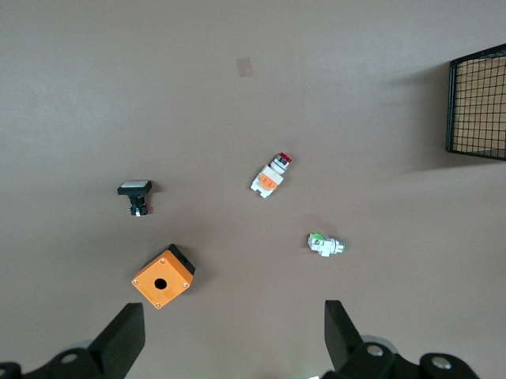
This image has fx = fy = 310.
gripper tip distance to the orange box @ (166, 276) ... 397 millimeters
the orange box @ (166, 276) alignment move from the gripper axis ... left by 143 millimeters / down by 113 millimeters
